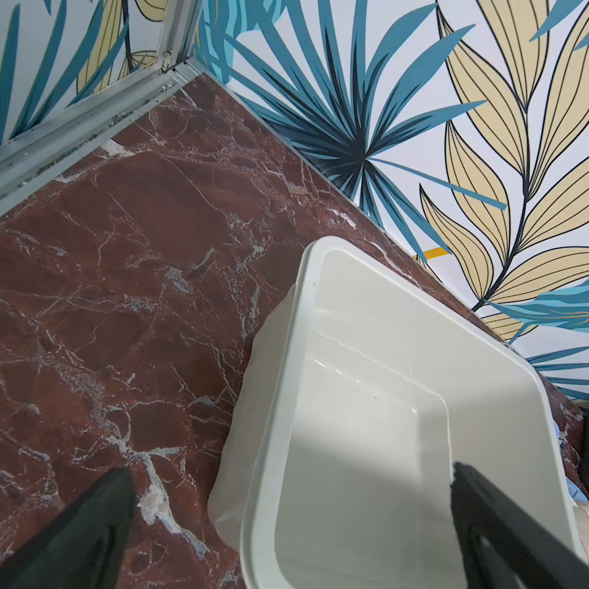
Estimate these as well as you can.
> How far left or right should I steer the arm to line up with the box @ column 380, row 315? Measure in inches. Round it. Number only. Count right as positive.
3
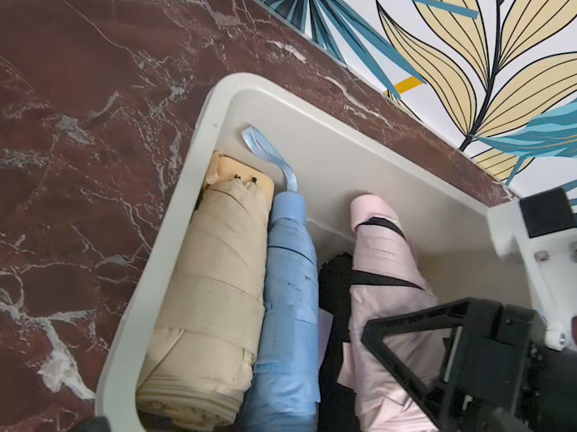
> How far left or right should I steer the arm to line up with the beige umbrella @ column 209, row 304? Measure in inches. Round it. Number only. Positive means right.
-2
